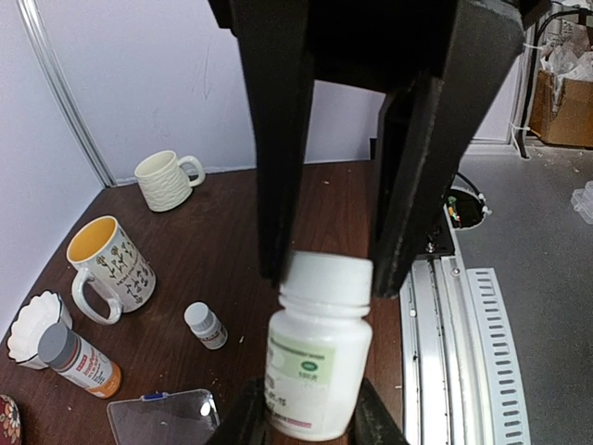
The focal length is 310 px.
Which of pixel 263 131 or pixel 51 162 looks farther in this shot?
pixel 51 162

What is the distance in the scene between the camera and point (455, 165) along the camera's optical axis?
0.207 feet

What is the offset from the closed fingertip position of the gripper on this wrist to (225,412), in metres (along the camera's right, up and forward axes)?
(-0.086, -0.137, 0.192)

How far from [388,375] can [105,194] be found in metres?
0.764

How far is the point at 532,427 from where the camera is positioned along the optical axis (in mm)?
207

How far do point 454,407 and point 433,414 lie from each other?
2.3cm

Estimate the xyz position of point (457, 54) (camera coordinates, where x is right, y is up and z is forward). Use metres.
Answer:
(0.032, 0.037, 0.053)

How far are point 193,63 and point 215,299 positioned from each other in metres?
0.460

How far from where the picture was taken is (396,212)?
0.070 meters

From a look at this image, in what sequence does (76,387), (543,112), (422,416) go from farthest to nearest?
1. (543,112)
2. (76,387)
3. (422,416)

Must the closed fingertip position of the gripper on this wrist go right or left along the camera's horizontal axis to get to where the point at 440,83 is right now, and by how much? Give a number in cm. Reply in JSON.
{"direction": "right", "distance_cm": 2.7}

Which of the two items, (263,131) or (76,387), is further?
(76,387)

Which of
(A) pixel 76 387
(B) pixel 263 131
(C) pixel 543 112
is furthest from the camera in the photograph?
(C) pixel 543 112

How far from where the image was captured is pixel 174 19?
47.0cm

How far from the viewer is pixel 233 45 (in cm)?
50.6

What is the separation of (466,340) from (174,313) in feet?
1.197

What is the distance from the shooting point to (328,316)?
0.231ft

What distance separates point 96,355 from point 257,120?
1.203ft

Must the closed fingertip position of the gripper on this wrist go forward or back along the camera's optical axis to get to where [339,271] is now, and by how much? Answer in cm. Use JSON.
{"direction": "back", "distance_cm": 2.1}

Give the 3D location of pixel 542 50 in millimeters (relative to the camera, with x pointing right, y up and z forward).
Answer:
(441, 338, 397)

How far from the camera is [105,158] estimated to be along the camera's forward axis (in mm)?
711

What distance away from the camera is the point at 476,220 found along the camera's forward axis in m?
0.414

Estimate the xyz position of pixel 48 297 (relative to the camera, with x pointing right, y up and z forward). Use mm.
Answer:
(-430, -109, 392)

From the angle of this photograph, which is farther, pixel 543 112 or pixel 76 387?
pixel 543 112

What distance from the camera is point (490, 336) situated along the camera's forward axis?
0.290 metres

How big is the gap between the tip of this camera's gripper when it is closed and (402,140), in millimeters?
89

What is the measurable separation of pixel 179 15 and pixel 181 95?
0.175 metres
